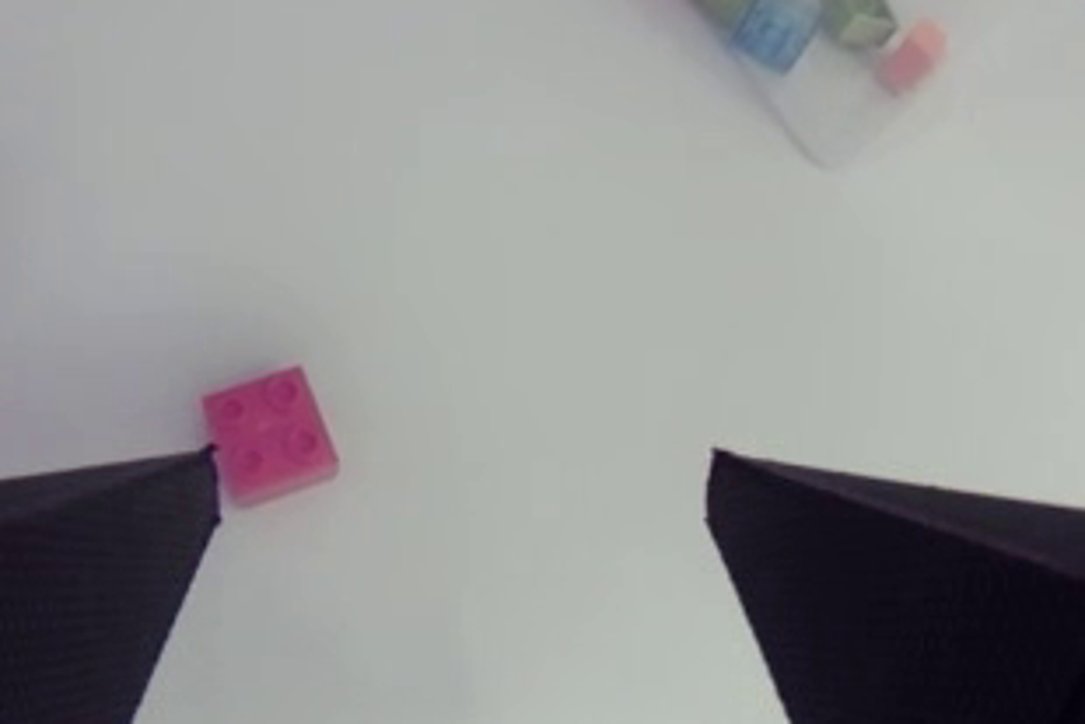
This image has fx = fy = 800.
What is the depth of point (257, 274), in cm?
25.6
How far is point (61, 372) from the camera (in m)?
0.23
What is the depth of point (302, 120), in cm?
28.8
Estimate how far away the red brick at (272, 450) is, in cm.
22.9
